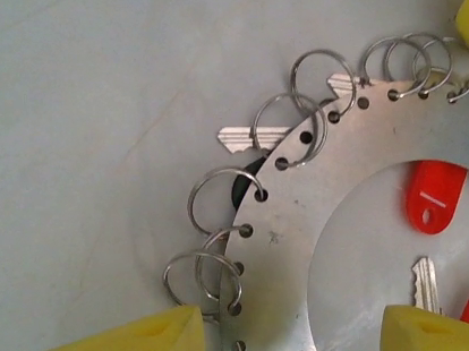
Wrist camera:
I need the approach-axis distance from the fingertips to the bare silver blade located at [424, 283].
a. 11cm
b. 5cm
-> b.
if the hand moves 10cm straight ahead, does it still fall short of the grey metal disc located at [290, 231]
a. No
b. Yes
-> a.
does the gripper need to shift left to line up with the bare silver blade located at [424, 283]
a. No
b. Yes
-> a.
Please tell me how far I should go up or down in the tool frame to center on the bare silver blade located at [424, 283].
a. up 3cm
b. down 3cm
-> b.
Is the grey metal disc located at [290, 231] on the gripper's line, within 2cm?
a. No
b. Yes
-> b.
